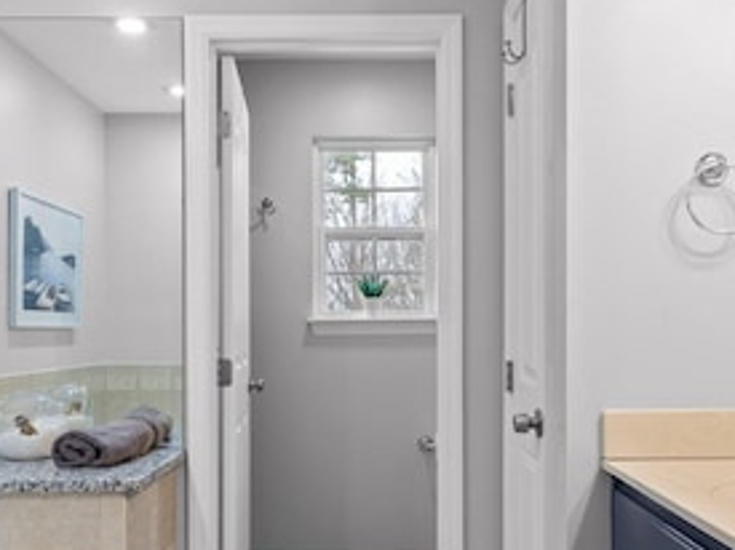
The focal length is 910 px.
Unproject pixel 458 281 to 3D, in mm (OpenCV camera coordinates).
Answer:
(272, 25, 2708)

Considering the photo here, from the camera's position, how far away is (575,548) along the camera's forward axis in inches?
71.7

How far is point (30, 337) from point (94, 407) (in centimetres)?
29

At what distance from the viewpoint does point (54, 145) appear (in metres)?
2.91

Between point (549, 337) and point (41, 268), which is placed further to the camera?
point (41, 268)

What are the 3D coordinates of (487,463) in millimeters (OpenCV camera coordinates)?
(363, 569, 2696)

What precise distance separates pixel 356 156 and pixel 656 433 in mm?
2657

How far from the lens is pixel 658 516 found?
1534 mm

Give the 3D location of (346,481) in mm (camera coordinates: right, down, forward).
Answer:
(-95, 949, 4098)

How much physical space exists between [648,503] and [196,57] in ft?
6.19

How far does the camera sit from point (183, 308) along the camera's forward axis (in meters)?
2.78

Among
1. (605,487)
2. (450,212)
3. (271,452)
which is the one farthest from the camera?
(271,452)

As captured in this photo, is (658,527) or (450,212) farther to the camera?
(450,212)

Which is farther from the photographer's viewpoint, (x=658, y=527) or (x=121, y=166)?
(x=121, y=166)

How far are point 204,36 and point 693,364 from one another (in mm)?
1741

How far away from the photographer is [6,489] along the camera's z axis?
2282 mm

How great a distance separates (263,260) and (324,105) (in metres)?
0.76

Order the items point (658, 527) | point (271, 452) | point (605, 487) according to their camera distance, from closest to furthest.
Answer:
point (658, 527), point (605, 487), point (271, 452)

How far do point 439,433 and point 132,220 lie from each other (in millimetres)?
1151

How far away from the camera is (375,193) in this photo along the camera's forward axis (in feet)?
13.9

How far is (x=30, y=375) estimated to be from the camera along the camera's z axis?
281 cm

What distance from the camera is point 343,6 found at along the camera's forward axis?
110 inches

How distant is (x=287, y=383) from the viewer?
4.12 meters
